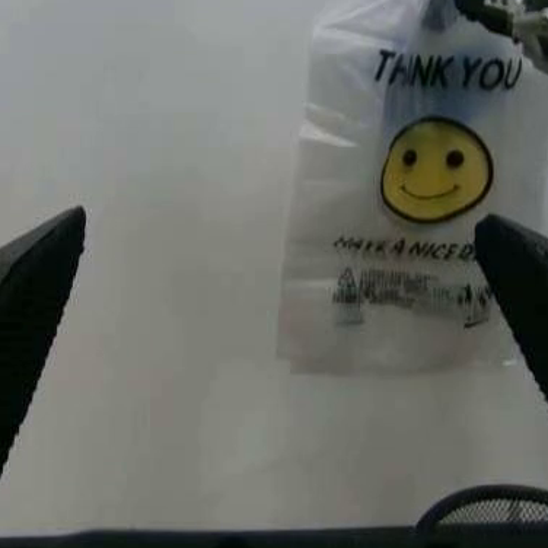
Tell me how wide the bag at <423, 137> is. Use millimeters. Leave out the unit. 277
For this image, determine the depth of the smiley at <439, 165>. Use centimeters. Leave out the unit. 49.3
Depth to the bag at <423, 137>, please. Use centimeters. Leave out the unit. 48.7
